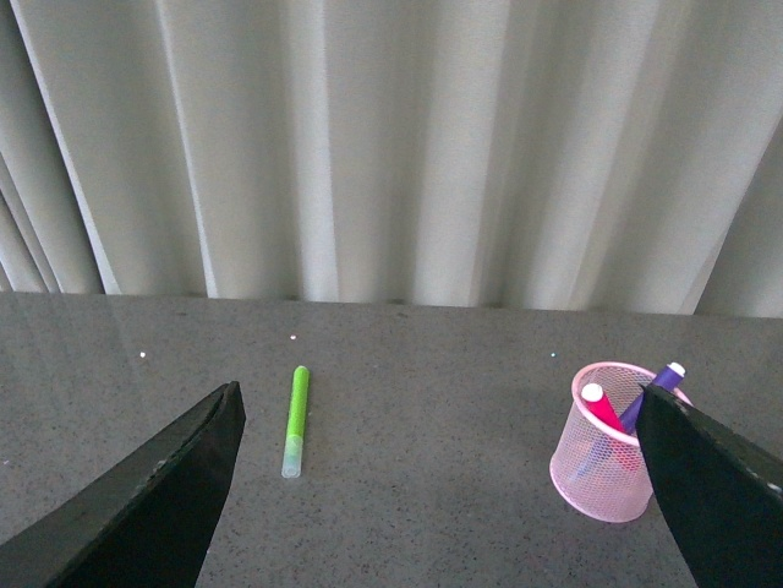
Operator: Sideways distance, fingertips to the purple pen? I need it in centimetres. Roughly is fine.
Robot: right: 18 cm
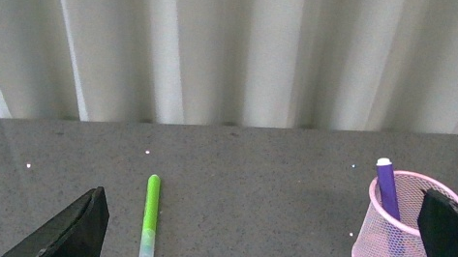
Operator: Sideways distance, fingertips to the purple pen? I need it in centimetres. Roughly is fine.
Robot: right: 15 cm
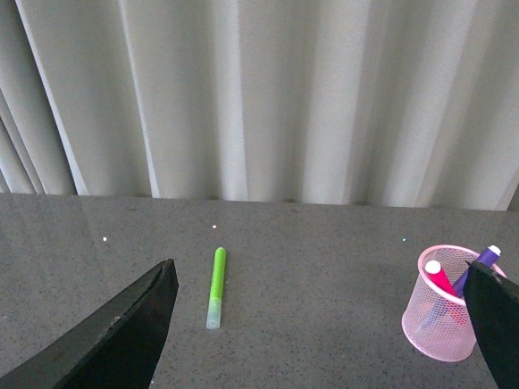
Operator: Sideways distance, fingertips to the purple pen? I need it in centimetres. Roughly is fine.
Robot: right: 18 cm
